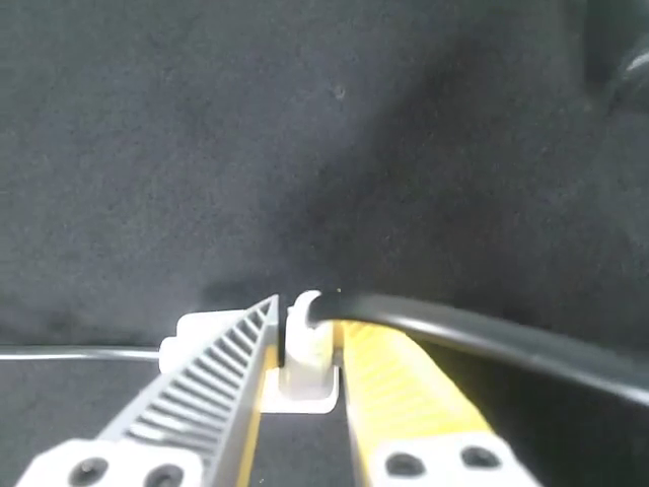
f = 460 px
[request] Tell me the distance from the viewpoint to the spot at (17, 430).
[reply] The spot at (17, 430) sits about 147 mm away.
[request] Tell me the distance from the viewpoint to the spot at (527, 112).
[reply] The spot at (527, 112) sits about 131 mm away.
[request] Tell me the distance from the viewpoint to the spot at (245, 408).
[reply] The spot at (245, 408) sits about 91 mm away.
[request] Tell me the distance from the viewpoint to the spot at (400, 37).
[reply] The spot at (400, 37) sits about 135 mm away.
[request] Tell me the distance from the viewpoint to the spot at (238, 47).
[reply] The spot at (238, 47) sits about 139 mm away.
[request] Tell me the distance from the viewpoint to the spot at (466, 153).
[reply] The spot at (466, 153) sits about 133 mm away.
